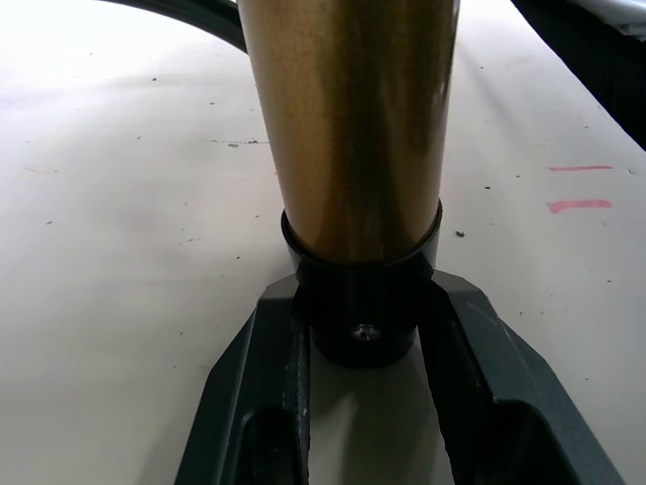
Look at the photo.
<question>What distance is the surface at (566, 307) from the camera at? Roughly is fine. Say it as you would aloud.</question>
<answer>four inches</answer>
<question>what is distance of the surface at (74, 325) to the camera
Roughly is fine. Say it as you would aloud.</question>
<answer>four inches</answer>
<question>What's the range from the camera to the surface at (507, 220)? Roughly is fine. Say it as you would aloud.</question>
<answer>five inches</answer>
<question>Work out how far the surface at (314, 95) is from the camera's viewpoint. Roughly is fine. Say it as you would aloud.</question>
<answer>two inches</answer>
